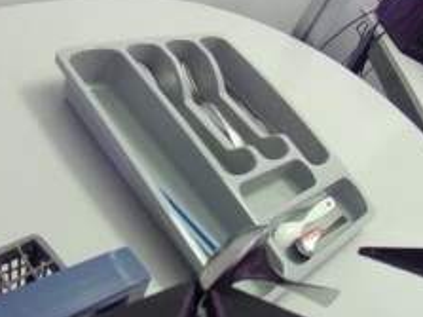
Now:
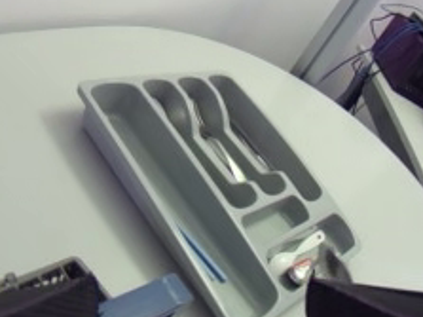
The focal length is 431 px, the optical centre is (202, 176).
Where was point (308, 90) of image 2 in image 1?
[310, 52]
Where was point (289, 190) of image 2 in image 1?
[292, 154]
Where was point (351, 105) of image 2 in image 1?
[359, 68]
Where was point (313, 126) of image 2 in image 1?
[318, 89]
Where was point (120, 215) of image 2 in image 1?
[105, 190]
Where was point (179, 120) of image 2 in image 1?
[169, 85]
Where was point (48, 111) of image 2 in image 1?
[28, 85]
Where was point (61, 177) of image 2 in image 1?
[41, 153]
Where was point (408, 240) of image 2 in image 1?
out of view
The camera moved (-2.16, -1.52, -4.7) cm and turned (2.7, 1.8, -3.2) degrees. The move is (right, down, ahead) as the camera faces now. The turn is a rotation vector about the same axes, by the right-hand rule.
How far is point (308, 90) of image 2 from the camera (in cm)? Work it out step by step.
Same point in image 1: (310, 52)
Lens distortion: too large to triangulate
Depth by eye ≈ 94.4 cm
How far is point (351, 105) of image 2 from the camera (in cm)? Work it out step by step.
Same point in image 1: (359, 68)
Lens distortion: too large to triangulate
Depth by eye ≈ 147.9 cm
